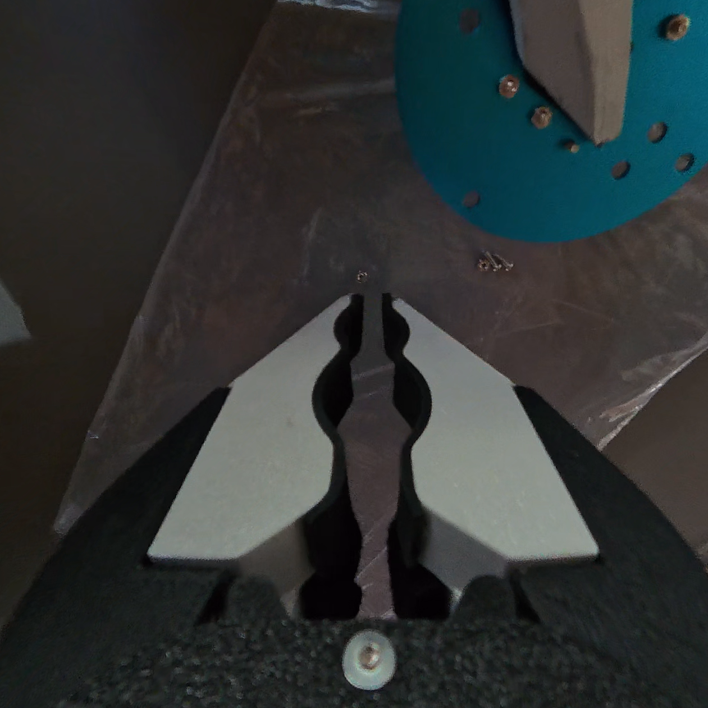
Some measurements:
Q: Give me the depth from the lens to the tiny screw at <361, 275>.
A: 0.157 m
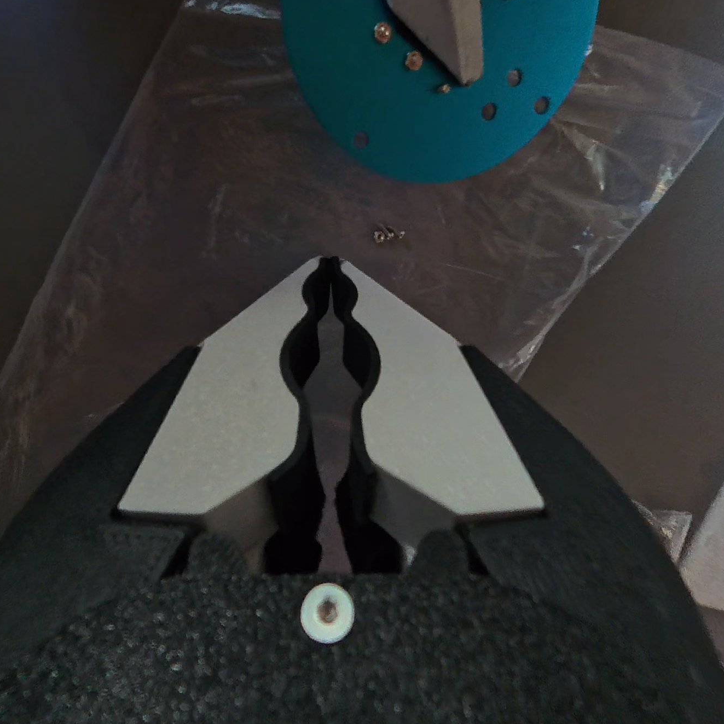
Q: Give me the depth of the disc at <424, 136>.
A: 0.113 m
